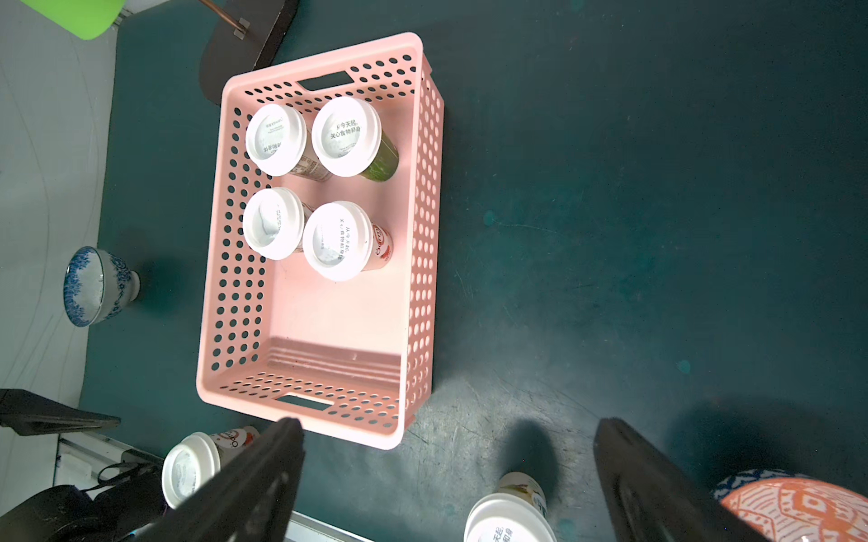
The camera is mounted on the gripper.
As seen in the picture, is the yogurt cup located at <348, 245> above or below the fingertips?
In the picture, the yogurt cup located at <348, 245> is above the fingertips.

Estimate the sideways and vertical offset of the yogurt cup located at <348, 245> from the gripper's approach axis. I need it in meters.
Go 0.09 meters to the left and 0.03 meters down.

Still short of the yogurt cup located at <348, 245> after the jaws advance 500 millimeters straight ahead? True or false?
False

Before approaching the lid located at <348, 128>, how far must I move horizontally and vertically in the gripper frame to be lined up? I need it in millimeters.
Aligning the claw with the lid located at <348, 128> in the end effector's frame takes 99 millimeters to the left and 66 millimeters up.

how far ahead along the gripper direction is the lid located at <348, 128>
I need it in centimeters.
About 27 centimeters along the axis.

